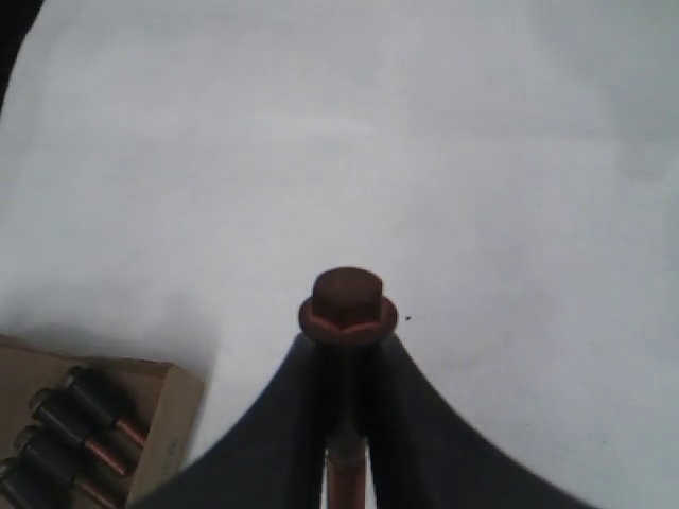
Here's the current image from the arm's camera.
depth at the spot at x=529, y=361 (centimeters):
32.9
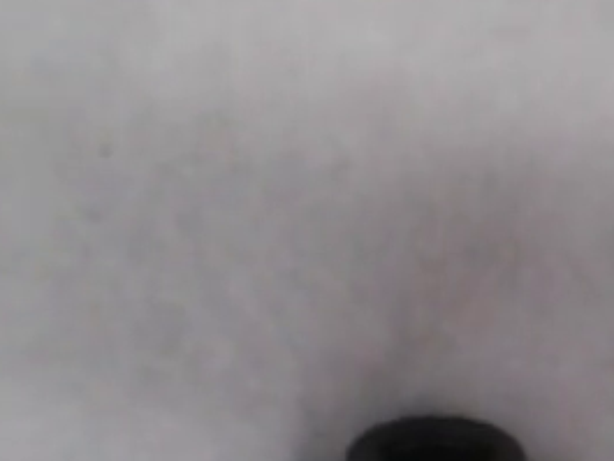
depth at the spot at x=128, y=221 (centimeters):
11.4
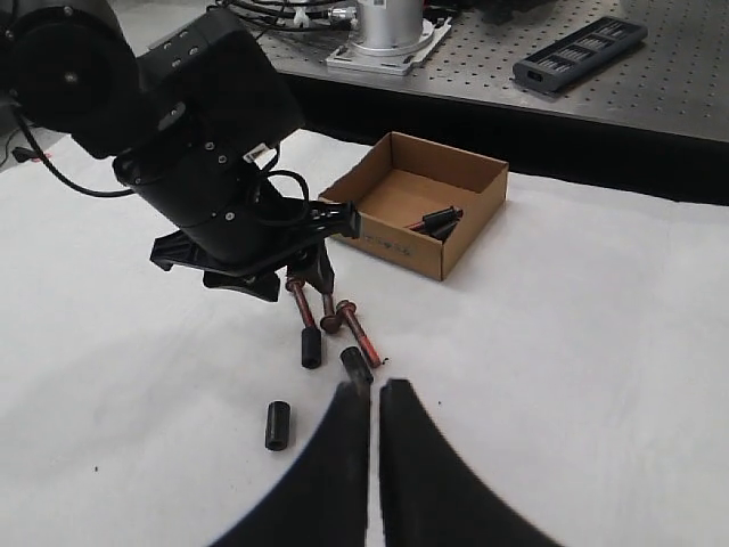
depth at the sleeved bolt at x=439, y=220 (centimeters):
57.4
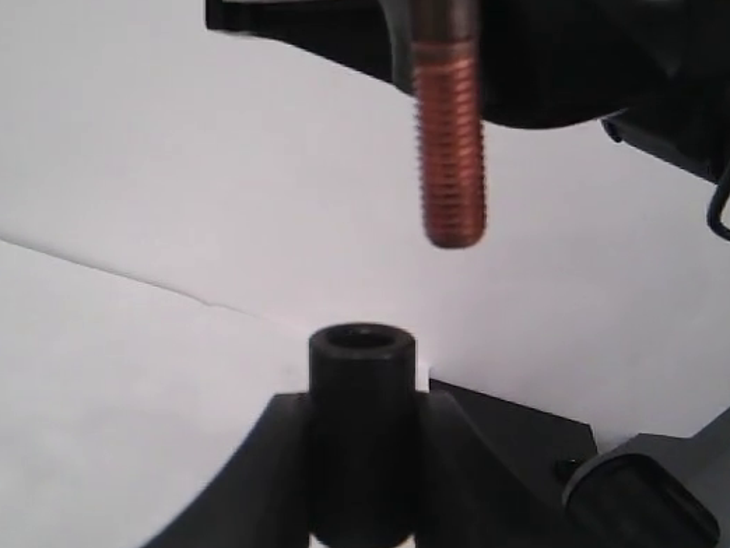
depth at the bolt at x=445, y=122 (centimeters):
10.2
